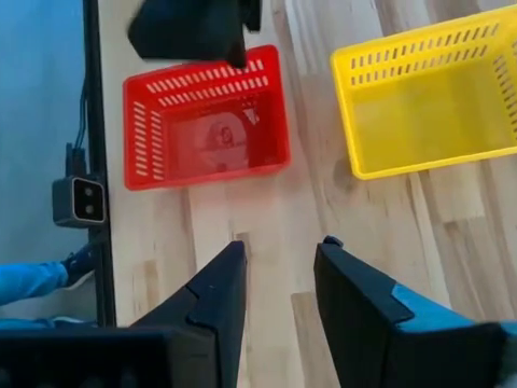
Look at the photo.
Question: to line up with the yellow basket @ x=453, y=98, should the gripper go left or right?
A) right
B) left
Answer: A

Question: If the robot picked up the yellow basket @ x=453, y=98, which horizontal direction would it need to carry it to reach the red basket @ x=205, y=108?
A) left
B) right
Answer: A

